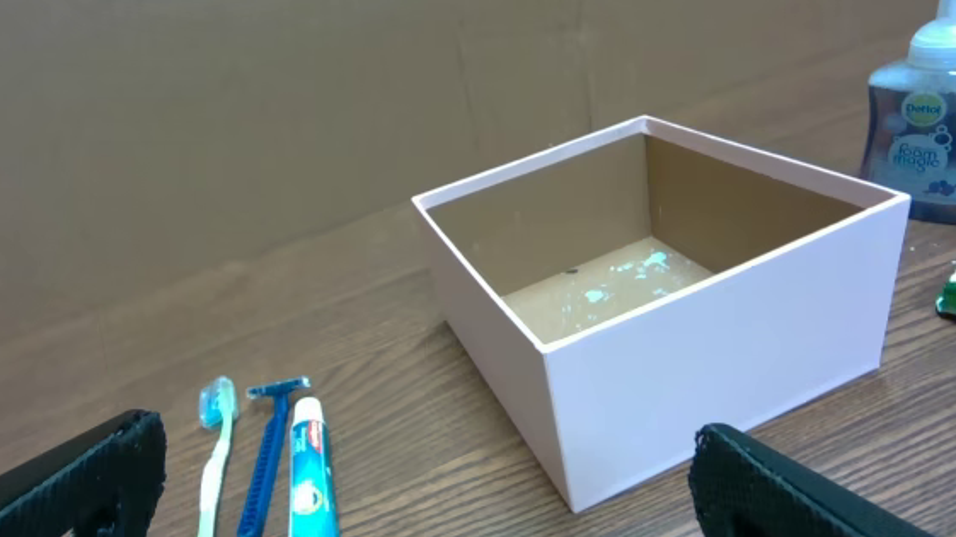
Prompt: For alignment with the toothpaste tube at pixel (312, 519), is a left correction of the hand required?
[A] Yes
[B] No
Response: A

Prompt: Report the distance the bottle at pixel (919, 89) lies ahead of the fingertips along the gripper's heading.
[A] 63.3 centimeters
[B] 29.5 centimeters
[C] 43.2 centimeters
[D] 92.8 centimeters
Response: B

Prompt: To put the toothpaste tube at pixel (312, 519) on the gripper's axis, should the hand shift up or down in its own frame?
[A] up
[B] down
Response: B

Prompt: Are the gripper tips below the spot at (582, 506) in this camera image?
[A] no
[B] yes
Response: A

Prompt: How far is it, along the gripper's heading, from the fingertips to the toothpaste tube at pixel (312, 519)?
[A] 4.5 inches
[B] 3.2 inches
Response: A

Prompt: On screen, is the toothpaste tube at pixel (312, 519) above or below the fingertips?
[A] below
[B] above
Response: A

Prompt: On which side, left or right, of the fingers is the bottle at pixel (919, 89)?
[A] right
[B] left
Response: A

